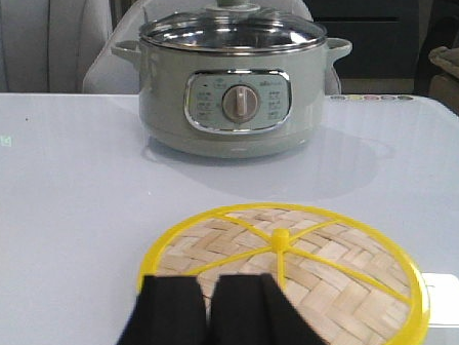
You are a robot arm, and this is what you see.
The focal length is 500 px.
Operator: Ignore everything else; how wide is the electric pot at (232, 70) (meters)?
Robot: 0.254 m
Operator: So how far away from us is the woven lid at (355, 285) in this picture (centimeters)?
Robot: 35.7 cm
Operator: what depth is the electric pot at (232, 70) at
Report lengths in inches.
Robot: 21.6 in
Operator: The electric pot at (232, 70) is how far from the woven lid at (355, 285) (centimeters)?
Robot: 28.2 cm
